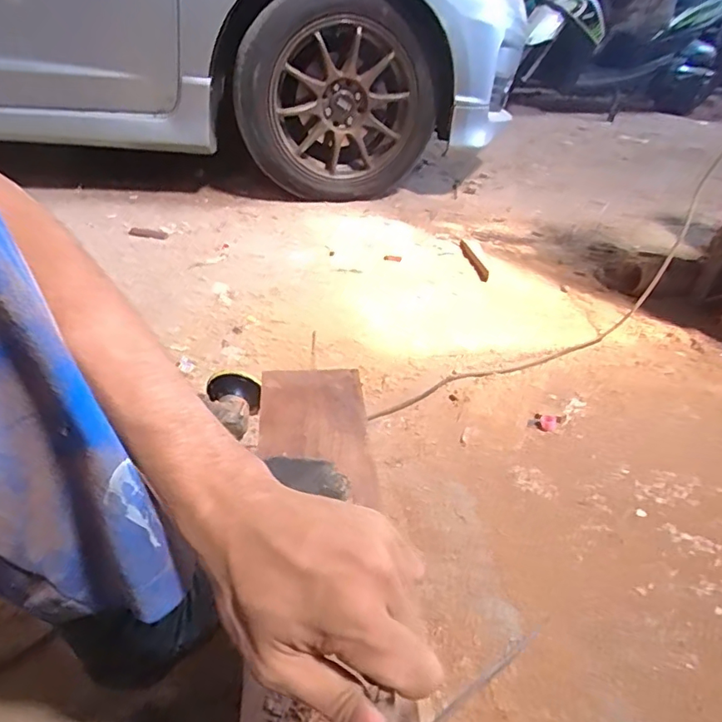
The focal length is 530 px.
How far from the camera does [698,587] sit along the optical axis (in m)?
0.66

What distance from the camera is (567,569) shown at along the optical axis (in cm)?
66.7

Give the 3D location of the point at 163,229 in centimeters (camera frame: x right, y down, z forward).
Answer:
(-59.3, -39.5, 159.8)

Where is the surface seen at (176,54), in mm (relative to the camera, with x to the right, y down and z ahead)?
(-555, -924, 1606)

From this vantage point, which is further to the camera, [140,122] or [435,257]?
[140,122]

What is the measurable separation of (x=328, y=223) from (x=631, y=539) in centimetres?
131.1

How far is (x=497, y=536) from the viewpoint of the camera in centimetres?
69.9

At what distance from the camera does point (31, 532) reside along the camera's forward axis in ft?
0.88

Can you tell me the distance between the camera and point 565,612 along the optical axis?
620 millimetres

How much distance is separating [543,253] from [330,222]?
26.91 inches

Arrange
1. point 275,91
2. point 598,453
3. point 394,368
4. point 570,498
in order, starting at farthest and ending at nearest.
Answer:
1. point 275,91
2. point 394,368
3. point 598,453
4. point 570,498

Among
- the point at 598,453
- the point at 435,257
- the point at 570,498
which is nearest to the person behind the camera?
the point at 570,498

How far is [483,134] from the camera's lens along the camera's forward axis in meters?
1.93

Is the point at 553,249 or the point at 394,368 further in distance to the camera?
the point at 553,249

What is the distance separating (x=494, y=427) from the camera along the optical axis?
88.3 centimetres

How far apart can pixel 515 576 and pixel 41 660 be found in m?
0.53

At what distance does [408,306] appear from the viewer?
1288 mm

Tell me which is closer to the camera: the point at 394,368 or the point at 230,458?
the point at 230,458

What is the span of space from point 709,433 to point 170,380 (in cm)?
93.7

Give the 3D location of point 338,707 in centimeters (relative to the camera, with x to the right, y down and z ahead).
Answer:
(-0.9, 14.5, 22.3)

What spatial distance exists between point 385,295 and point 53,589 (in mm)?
1098

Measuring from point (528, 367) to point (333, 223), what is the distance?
36.49 inches

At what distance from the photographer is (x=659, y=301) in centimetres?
134.1
